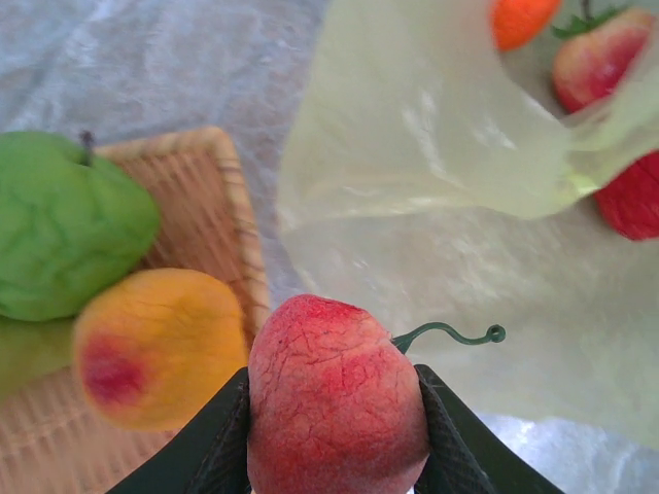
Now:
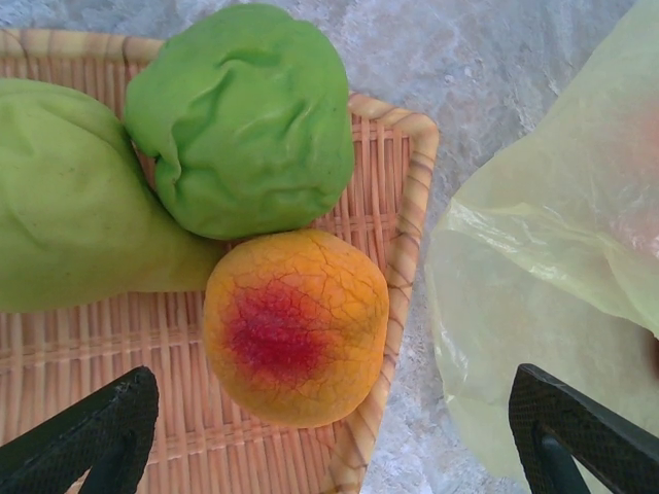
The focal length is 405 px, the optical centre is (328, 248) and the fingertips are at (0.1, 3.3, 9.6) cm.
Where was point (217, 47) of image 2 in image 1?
out of view
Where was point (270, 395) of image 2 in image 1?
[123, 417]
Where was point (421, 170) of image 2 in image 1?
[228, 172]
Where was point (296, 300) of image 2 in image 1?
[109, 343]
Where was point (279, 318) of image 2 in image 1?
[106, 360]
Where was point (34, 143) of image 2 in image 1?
out of view
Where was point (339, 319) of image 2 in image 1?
[146, 341]
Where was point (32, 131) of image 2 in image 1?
out of view
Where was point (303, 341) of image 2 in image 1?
[126, 369]
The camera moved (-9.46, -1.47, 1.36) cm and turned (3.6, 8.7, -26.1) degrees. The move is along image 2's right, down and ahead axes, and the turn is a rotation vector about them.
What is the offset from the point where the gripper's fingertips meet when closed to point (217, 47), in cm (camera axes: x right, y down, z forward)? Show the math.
Match in image 1: out of view, so can't triangulate
Depth: about 10.2 cm
Right of the camera = (x - centre x) * depth / focal length = (217 - 328) * 10.2 / 405 = -2.8 cm
Down from the camera = (y - centre y) * depth / focal length = (47 - 248) * 10.2 / 405 = -5.1 cm
From the fingertips = (right, down, depth) - fingertips = (-2.8, -5.1, 10.2) - (0.1, 3.3, 9.6) = (-2.9, -8.4, 0.6) cm
Would closing now pinch that exact spot? no
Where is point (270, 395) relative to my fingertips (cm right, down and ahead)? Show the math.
Match in image 1: (123, 417)
Lens distortion: small
With the camera's turn undone = (123, 417) rotated by (-3.6, -8.7, 26.1) degrees = (-35, 329)
Parallax in x = -35 - 270 = -305 px
Pixels from centre = -35 - 328 = -363 px
Depth = (focal length * move right - pixels from centre * move ahead) / parallax = (405 * (-9.46) - (-363) * 1.36) / (-305) = (-3831.3 - (-493.68)) / (-305) = -3337.62 / (-305) = 10.9 cm
Right of the camera = (x - centre x) * depth / focal length = (270 - 328) * 10.9 / 405 = -1.6 cm
Down from the camera = (y - centre y) * depth / focal length = (395 - 248) * 10.9 / 405 = 4.0 cm
From the fingertips = (right, down, depth) - fingertips = (-1.6, 4.0, 10.9) - (0.1, 3.3, 9.6) = (-1.7, 0.7, 1.3) cm
Would closing now pinch that exact spot? maybe
